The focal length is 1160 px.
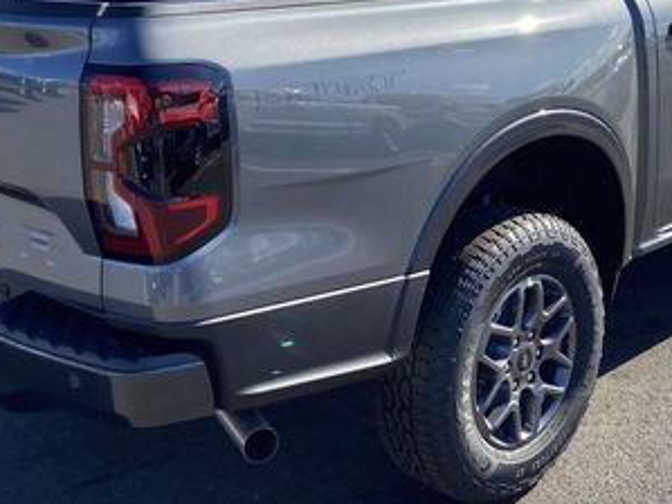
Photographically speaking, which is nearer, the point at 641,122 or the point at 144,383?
the point at 144,383

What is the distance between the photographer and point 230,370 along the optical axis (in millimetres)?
2619

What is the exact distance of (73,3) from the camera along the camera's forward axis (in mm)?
2620

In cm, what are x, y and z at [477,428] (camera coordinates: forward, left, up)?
(322, -39, -49)

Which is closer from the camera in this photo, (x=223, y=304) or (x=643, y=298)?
(x=223, y=304)

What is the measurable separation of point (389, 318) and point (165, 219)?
0.67 metres

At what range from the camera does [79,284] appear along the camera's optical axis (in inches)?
104

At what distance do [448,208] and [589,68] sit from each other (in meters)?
0.73

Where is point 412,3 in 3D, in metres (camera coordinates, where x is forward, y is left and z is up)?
(2.87, -0.19, 0.62)

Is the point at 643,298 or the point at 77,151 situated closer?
the point at 77,151

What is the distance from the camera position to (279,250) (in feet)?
8.59

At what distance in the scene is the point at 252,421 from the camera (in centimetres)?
271

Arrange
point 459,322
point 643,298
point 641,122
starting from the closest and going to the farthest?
point 459,322, point 641,122, point 643,298

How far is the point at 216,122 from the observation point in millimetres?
2472

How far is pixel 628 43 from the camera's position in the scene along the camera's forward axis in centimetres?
347

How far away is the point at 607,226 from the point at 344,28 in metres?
1.38

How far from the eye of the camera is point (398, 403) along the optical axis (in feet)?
10.2

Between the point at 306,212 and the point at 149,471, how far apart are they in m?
1.40

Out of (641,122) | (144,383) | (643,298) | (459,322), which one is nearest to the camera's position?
(144,383)

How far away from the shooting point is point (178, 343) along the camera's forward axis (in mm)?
2566

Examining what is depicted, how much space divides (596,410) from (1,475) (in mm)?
1945

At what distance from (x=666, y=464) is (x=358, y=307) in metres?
1.36

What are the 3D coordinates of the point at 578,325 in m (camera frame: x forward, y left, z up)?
(3.48, -0.73, -0.22)
